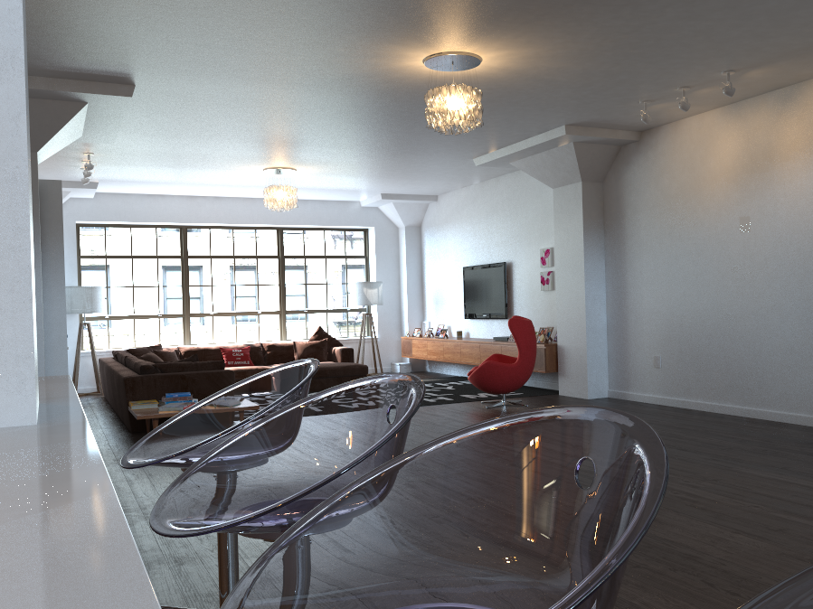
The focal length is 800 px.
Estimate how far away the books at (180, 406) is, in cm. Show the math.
Edge pixels: (159, 405), (197, 401)
True size ≈ 34.9 cm
Apparent size = √((197 - 159)² + (405 - 401)²) = 38 px
Distance from the camera = focal length · true size / apparent size = 800 · 34.9 / 38 = 734.7 cm
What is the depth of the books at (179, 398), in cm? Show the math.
Edge pixels: (162, 398), (192, 397)
True size ≈ 29.5 cm
Apparent size = √((192 - 162)² + (398 - 397)²) = 30 px
Distance from the camera = focal length · true size / apparent size = 800 · 29.5 / 30 = 786.7 cm
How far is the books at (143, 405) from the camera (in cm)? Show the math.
Edge pixels: (128, 406), (158, 403)
True size ≈ 28.5 cm
Apparent size = √((158 - 128)² + (406 - 403)²) = 30 px
Distance from the camera = focal length · true size / apparent size = 800 · 28.5 / 30 = 760.0 cm
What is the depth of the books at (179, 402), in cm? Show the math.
Edge pixels: (160, 402), (198, 400)
True size ≈ 37.3 cm
Apparent size = √((198 - 160)² + (402 - 400)²) = 38 px
Distance from the camera = focal length · true size / apparent size = 800 · 37.3 / 38 = 785.3 cm
